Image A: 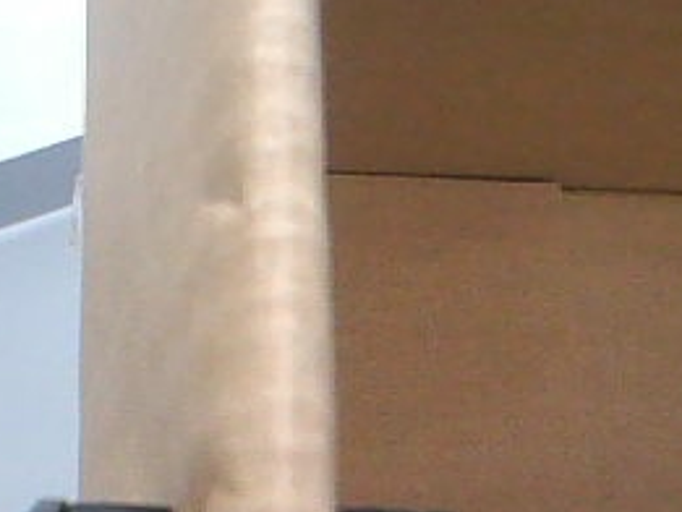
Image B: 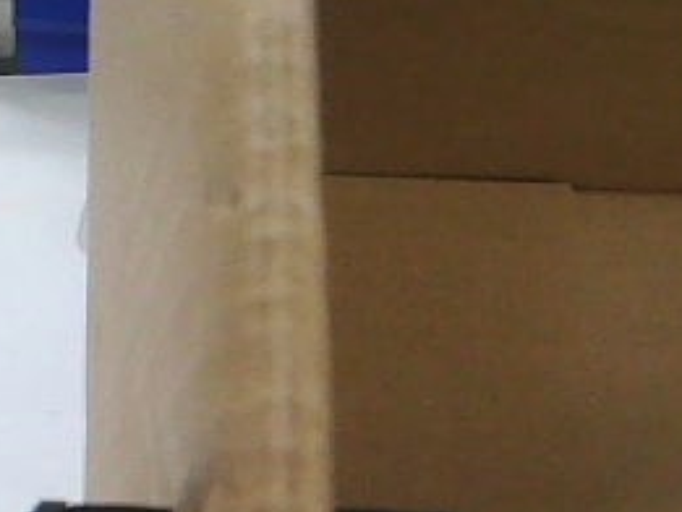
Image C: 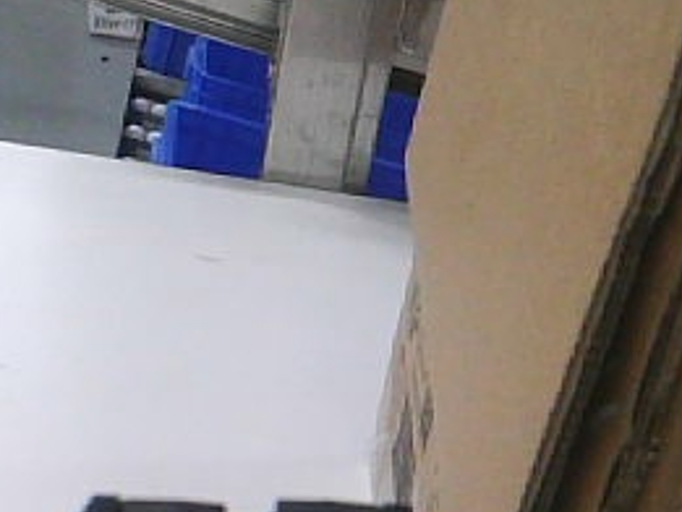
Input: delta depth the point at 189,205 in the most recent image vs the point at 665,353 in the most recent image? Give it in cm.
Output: 53.6 centimetres
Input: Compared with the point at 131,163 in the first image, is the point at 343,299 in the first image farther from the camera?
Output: yes
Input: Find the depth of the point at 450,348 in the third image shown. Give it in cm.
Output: 29.0 centimetres
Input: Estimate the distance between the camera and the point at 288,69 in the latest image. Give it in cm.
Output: 74.1 centimetres
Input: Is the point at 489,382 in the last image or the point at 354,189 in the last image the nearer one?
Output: the point at 489,382 in the last image
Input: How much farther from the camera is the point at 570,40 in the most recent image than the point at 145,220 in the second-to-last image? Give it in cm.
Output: 4.8 centimetres
